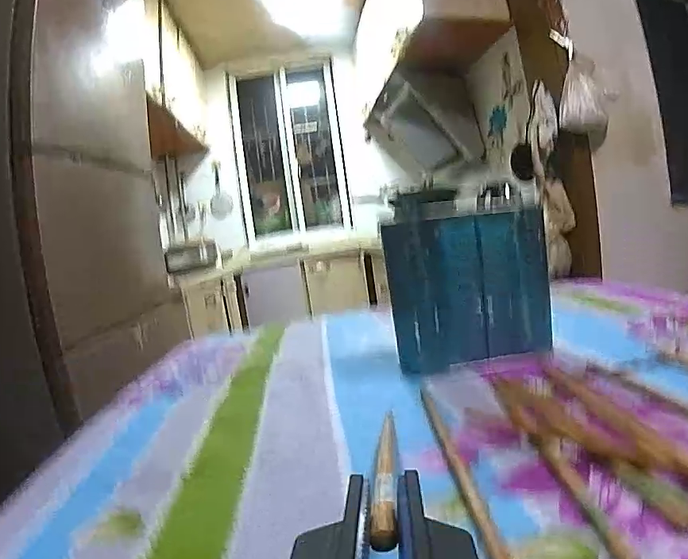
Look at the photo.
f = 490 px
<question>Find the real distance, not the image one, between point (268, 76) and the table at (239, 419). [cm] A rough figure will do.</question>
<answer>362 centimeters</answer>
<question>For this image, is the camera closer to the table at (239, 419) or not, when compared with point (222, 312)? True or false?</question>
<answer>true</answer>
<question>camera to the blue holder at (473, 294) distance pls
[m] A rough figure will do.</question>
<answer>0.40 meters</answer>
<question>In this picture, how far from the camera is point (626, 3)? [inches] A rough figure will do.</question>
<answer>55 inches</answer>
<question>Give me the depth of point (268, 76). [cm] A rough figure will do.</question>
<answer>355 centimeters</answer>
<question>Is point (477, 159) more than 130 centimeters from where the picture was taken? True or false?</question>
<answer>true</answer>
